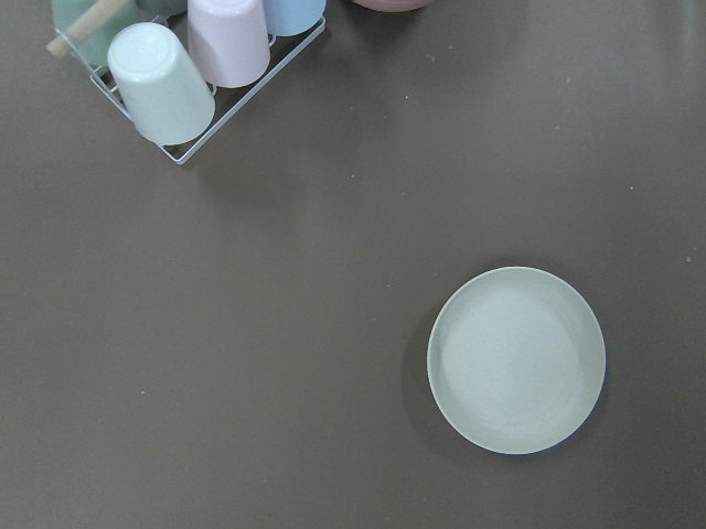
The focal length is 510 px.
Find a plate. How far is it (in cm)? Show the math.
Location: (515, 355)
Opposite edges: (516, 267), (516, 453)
Size in the image = 453 − 267 = 186 px
Real size ≈ 19.1 cm
Distance = focal length × real size / size in the image = 510 × 19.1 / 186 = 52.4 cm
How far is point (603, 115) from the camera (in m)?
0.59
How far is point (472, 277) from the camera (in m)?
0.56
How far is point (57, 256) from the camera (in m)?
0.52
